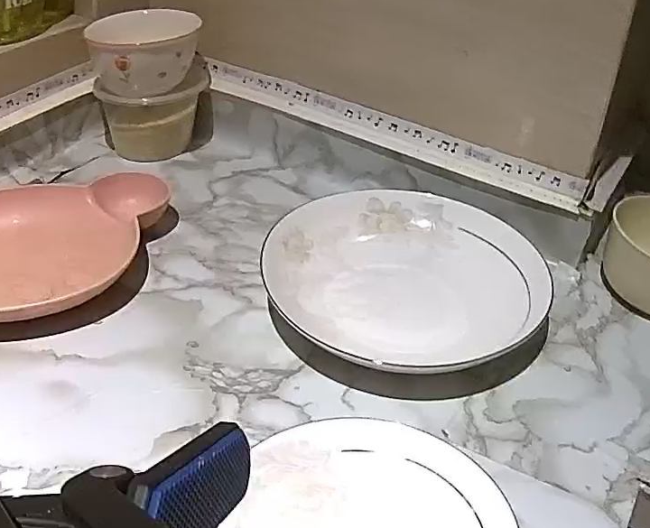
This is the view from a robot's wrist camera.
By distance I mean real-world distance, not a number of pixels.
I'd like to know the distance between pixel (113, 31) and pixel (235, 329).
~34.5cm
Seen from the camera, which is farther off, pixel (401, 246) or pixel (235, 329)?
Pixel (401, 246)
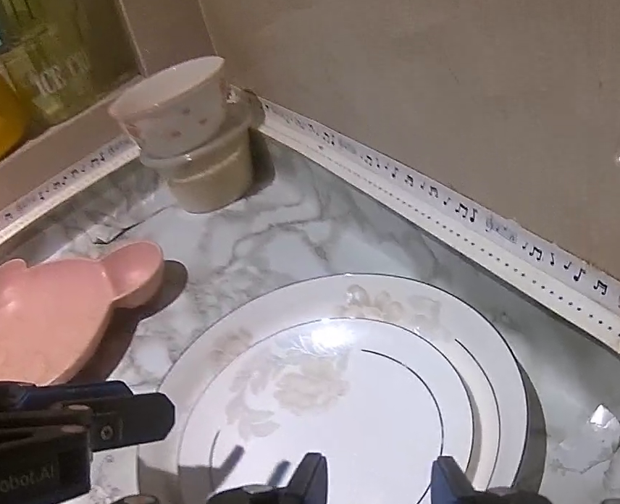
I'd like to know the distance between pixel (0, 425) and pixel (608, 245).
~25.3cm
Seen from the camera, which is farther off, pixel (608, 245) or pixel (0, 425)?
Pixel (608, 245)
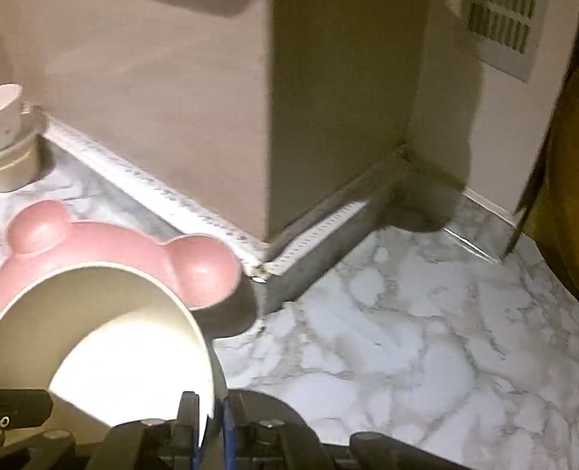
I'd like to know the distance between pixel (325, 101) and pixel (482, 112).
~20.1cm
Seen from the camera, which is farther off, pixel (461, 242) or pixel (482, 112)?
Pixel (461, 242)
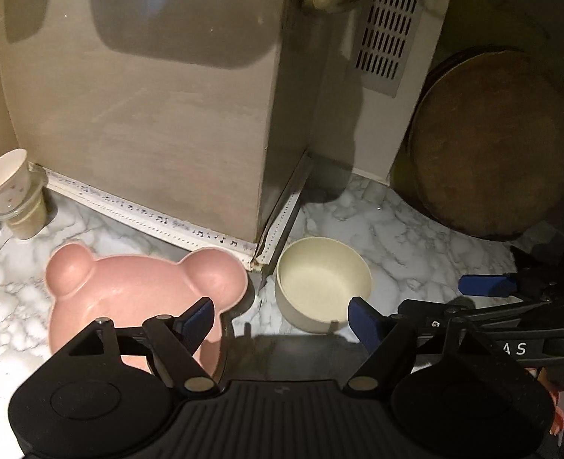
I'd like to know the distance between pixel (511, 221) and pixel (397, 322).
~54.5cm
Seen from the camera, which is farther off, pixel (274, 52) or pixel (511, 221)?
Pixel (511, 221)
